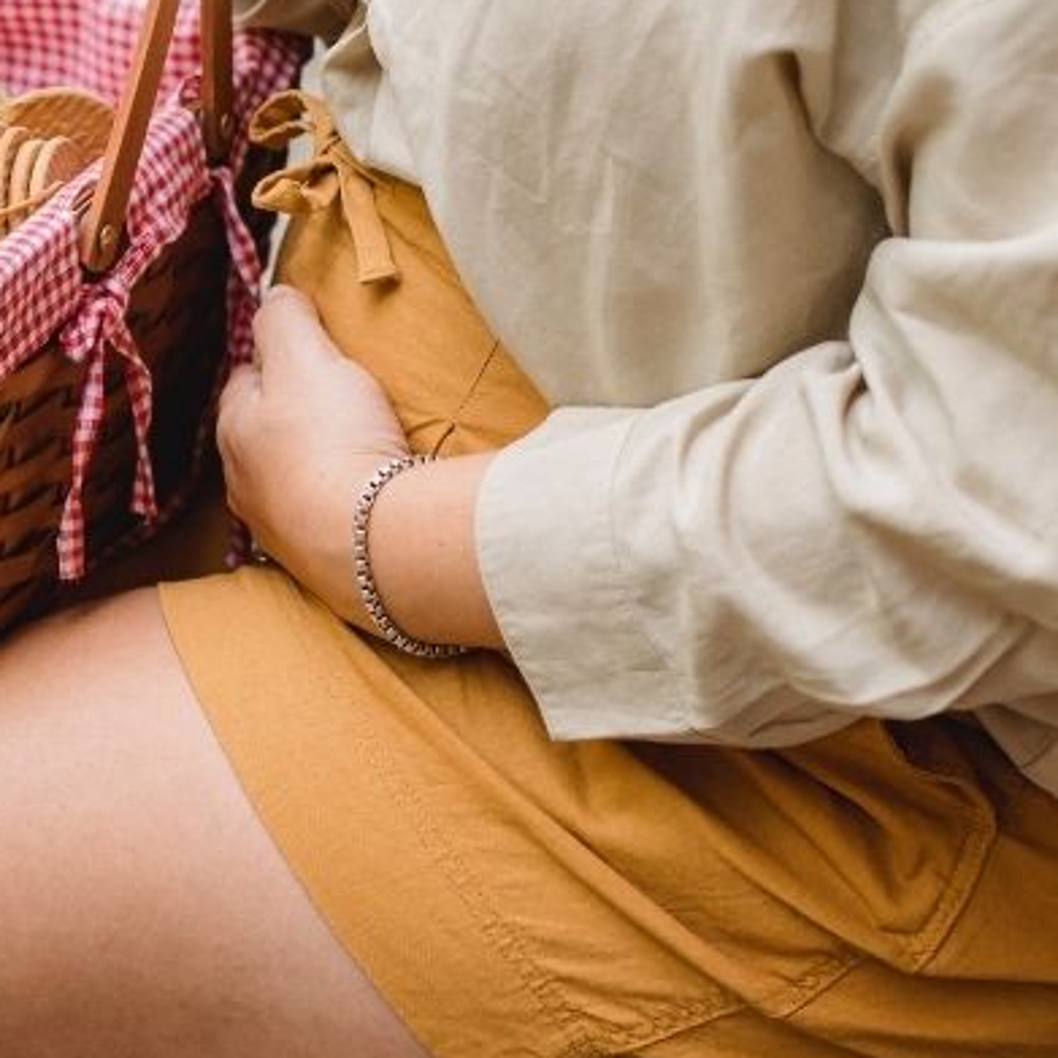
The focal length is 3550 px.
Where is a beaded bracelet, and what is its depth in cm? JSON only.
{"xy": [369, 572], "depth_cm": 125.5}
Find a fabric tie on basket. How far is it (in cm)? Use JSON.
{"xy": [117, 336], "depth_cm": 131.6}
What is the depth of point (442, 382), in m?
1.320
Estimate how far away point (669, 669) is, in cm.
119.3
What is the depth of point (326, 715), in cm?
125.5
